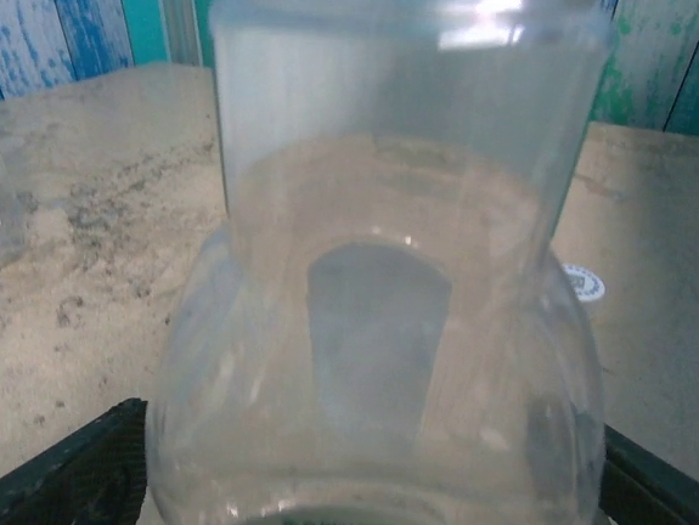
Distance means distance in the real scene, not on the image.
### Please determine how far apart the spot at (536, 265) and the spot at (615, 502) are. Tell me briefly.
Around 193 mm, point to point.

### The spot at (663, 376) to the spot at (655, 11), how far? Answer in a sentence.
I get 434 mm.

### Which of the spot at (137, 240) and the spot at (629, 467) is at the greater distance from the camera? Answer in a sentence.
The spot at (137, 240) is the more distant one.

